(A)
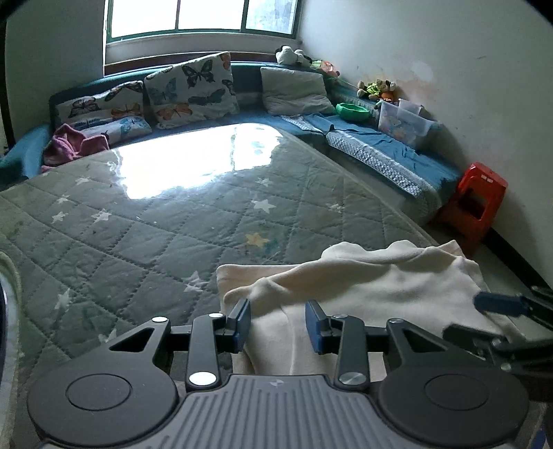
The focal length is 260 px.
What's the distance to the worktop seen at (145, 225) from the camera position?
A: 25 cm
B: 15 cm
A: 25 cm
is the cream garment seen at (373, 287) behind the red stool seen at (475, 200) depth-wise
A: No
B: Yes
A: No
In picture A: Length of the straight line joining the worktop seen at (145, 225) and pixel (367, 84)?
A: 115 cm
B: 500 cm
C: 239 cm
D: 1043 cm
C: 239 cm
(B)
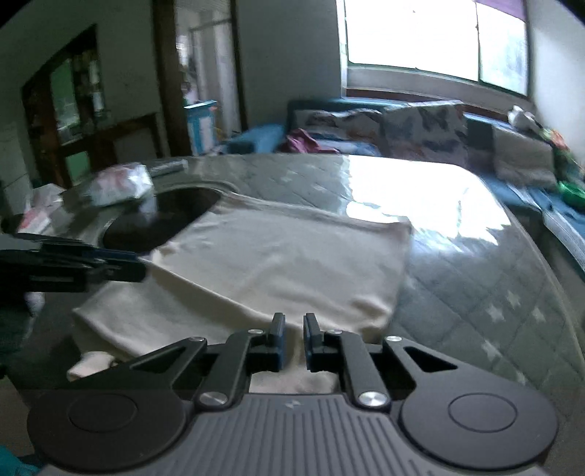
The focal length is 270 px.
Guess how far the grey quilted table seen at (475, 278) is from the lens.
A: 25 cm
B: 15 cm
A: 25 cm
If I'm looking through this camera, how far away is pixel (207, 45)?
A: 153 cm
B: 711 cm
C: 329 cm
C: 329 cm
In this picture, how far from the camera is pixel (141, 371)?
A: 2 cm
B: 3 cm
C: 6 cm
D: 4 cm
C: 6 cm
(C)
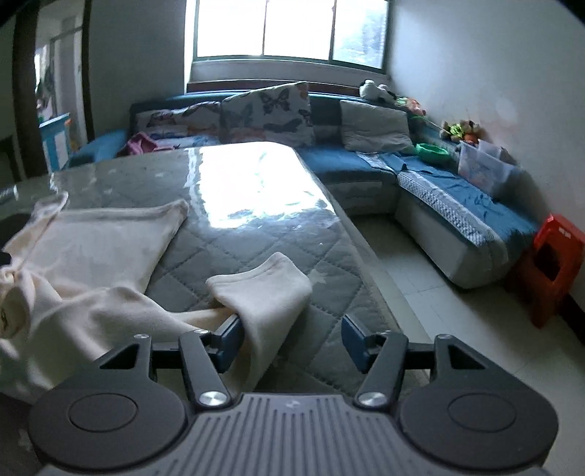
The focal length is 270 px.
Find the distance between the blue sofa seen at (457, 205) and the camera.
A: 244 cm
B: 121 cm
B: 121 cm
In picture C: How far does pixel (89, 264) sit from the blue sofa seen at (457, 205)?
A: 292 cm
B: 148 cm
B: 148 cm
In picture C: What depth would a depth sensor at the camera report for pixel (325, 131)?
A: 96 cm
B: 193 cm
B: 193 cm
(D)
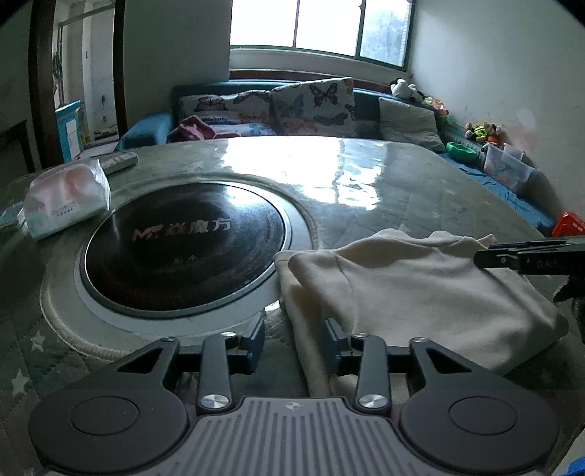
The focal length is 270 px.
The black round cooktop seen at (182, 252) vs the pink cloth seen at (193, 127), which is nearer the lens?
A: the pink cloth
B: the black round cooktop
B: the black round cooktop
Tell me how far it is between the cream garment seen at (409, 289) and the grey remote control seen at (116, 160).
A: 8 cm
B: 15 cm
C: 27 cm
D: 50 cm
D: 50 cm
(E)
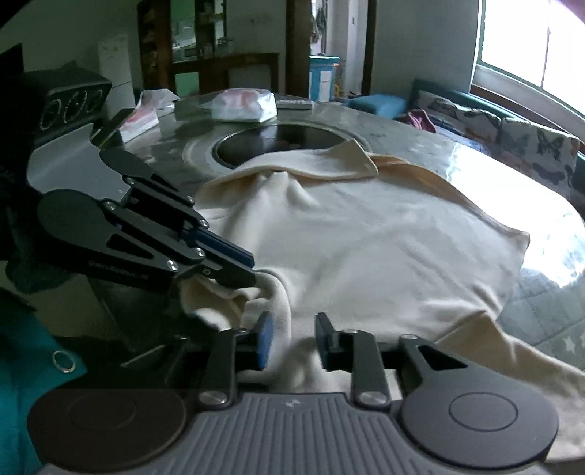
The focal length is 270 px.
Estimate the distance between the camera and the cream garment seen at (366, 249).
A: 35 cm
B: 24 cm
B: 24 cm
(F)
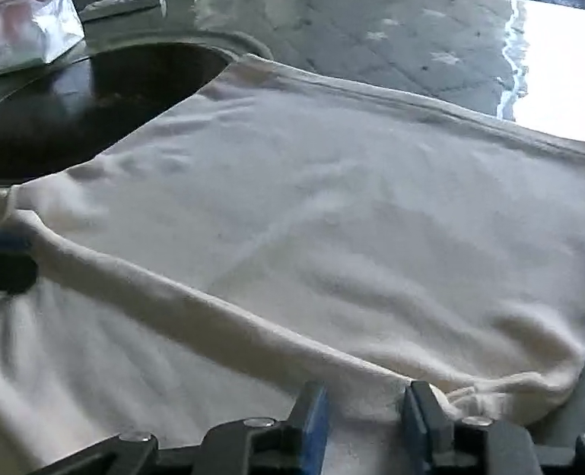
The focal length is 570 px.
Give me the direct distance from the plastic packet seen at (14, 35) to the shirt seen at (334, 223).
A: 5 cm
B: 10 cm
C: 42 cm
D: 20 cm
C: 42 cm
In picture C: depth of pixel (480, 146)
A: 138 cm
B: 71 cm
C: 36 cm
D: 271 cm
A: 138 cm
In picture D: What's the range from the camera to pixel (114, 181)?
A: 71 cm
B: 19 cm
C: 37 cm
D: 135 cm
C: 37 cm
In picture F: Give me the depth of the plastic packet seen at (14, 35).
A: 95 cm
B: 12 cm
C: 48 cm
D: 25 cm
C: 48 cm
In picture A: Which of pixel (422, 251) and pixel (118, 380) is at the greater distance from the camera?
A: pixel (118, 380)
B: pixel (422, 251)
B: pixel (422, 251)
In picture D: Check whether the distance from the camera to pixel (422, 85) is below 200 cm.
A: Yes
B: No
B: No
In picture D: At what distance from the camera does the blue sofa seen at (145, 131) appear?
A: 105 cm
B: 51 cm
A: 105 cm
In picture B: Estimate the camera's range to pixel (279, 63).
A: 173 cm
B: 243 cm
A: 173 cm
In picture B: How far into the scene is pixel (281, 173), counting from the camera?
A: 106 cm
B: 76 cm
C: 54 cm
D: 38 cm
C: 54 cm
